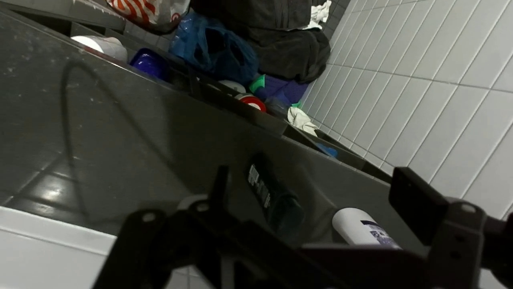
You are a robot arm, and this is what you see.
**Looking at this photo, what's the depth of the white bottle at x=357, y=227, in inches?**
16.7 inches

**Let me know the depth of the blue bag at x=234, y=64. Measure in inches.**
40.7 inches

**What would the blue bag at x=234, y=64 measure tip to tip, in inches?**
13.3 inches

